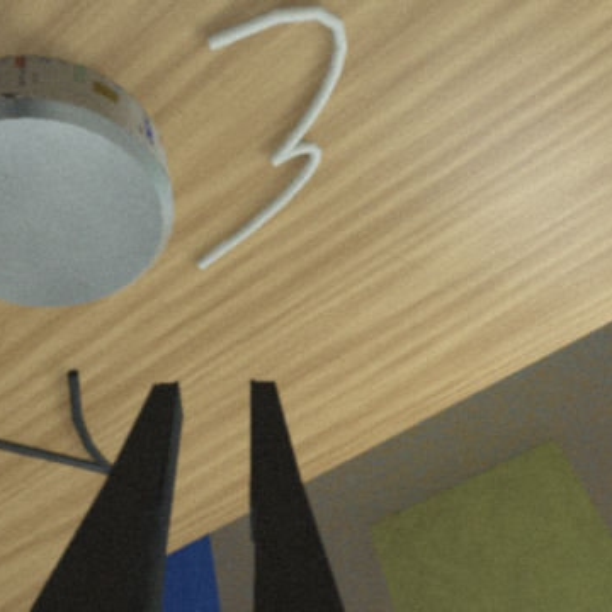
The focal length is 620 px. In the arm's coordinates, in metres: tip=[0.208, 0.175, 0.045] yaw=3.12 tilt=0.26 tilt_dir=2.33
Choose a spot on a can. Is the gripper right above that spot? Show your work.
Can: at (36, 182)
Where the gripper would land: (160, 90)
Gap right in the image: about -0.042 m
Gap up in the image: about -0.007 m
Image right, in the arm's axes = (cos(yaw), sin(yaw)) = (cos(3.12), sin(3.12)) = (-1.000, 0.022)
Image up, in the arm's axes = (-sin(yaw), cos(yaw)) = (-0.022, -1.000)
Move = gap right * image right + gap up * image up = -0.042 * (-1.000, 0.022) + (-0.007) * (-0.022, -1.000) = (0.042, 0.006) m
Goal = tip + move = (0.208, 0.175) + (0.042, 0.006) = (0.250, 0.181) m
Distance to move = sqrt(0.042^2 + 0.006^2) = 0.042 m
Lined up (within 0.02 m)? 0.042 >= 0.02, so no
